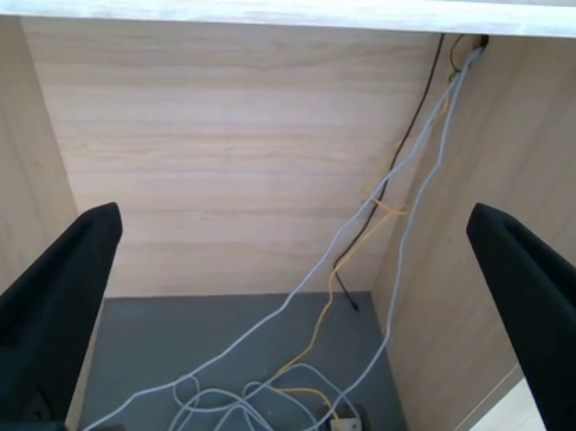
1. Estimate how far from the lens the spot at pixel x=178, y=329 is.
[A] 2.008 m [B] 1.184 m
[B]
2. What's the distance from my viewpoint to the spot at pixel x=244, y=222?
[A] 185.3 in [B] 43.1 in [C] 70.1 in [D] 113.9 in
[B]
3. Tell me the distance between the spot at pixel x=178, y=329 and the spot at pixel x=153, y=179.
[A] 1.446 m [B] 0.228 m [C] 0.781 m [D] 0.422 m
[D]
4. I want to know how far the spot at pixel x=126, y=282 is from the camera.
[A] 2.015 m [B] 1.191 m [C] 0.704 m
[B]
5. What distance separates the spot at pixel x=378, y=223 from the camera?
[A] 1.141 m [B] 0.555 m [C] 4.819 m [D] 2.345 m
[A]
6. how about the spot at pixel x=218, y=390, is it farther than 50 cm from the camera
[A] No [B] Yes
[B]
